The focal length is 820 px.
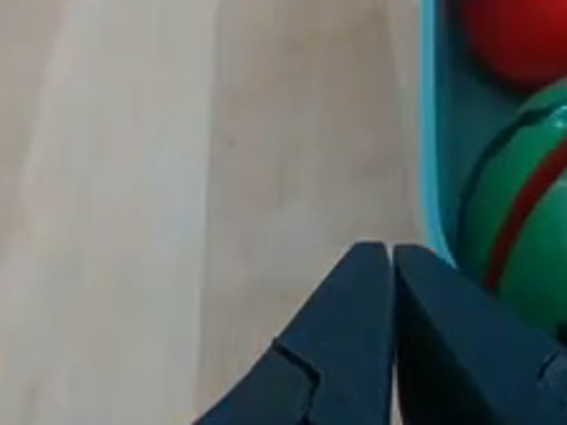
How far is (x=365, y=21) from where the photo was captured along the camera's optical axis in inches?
8.69

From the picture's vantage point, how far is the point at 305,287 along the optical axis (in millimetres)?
178

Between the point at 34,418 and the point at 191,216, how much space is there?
0.054 meters

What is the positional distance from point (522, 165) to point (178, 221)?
0.294 ft

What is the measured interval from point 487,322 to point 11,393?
12.2cm

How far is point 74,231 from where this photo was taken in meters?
0.194

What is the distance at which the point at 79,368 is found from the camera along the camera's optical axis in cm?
17.4

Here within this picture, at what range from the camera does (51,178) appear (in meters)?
0.204

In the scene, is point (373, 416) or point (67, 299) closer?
point (373, 416)

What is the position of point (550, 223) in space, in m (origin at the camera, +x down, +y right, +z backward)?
(0.002, 0.040, -0.121)

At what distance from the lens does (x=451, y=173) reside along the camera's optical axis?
183 millimetres

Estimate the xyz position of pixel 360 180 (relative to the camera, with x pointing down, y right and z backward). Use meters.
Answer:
(-0.008, 0.018, -0.192)

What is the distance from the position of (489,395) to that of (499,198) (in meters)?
0.068

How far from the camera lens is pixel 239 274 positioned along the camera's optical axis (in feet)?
0.598

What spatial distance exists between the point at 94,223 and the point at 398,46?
0.090 metres

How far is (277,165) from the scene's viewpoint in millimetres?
197

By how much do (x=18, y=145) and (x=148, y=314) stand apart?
0.063 metres

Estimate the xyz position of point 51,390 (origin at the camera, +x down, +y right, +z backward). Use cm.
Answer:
(3.6, -4.7, -17.3)

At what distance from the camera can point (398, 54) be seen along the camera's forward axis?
213 mm
